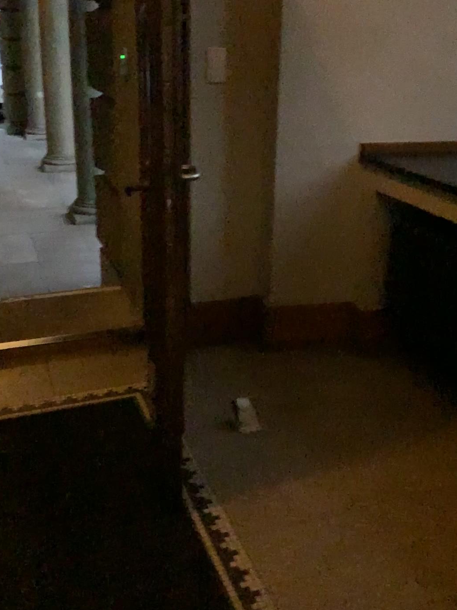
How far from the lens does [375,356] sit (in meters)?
3.18

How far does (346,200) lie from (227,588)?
5.82 ft

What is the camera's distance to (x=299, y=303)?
3227 millimetres

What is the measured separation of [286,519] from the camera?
2158 millimetres

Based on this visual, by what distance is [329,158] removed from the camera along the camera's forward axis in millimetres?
2996

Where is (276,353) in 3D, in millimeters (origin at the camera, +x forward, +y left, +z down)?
(3216, -221, 221)

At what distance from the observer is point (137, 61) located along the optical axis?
5.67 feet

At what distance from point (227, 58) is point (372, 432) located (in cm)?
162

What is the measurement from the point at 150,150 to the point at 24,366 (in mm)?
1564

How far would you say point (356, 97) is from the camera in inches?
115

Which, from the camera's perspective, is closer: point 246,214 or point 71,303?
point 246,214

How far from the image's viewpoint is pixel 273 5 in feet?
9.30

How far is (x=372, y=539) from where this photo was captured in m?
2.08

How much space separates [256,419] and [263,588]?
859 mm

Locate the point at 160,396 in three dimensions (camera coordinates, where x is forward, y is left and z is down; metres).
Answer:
(2.08, 0.20, 0.27)

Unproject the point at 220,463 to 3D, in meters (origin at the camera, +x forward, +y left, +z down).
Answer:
(2.43, 0.03, 0.54)

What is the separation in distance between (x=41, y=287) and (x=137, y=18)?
3.13m

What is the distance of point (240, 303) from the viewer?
3314 mm

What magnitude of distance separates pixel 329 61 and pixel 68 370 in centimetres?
170
